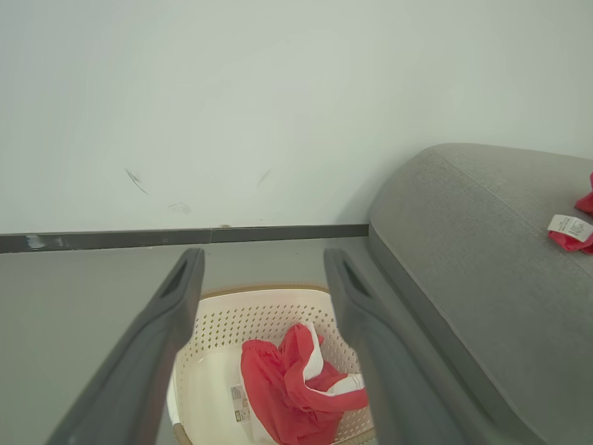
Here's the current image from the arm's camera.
the surface at [467, 327]–the surface at [384, 34] distance: 509mm
depth to the surface at [244, 331]: 493mm
the surface at [384, 34] depth: 495mm
true distance the surface at [582, 331] to the surface at [22, 283]: 844mm
the surface at [22, 283] range from camera: 474mm
